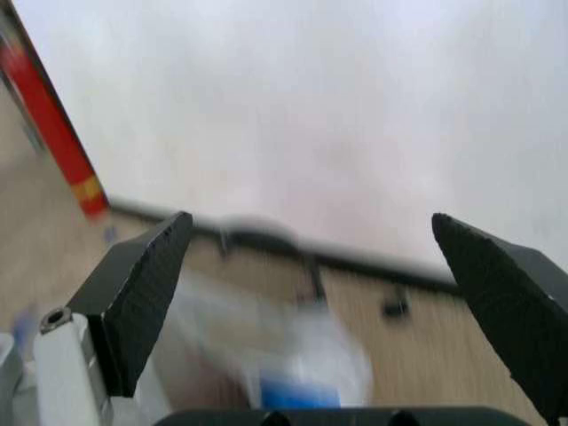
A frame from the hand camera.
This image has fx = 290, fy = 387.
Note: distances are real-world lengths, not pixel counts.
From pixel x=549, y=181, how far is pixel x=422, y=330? about 25.9 centimeters
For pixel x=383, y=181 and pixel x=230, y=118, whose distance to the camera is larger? pixel x=230, y=118
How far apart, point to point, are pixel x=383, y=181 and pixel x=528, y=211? about 20.9 centimeters
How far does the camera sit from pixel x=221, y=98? about 57.2 centimeters
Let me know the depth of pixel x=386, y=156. about 48.1 centimeters
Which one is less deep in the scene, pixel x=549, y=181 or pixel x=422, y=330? pixel x=549, y=181
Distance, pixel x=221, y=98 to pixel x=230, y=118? about 3.3 centimeters
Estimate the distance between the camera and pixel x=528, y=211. about 42.5 centimeters
